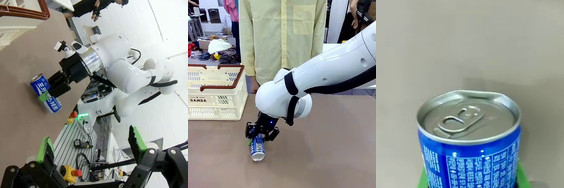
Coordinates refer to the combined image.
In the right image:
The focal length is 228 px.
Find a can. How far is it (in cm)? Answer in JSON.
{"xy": [470, 163], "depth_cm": 9.8}
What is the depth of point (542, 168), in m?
0.17
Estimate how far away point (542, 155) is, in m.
0.16
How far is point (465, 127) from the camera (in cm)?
10.0
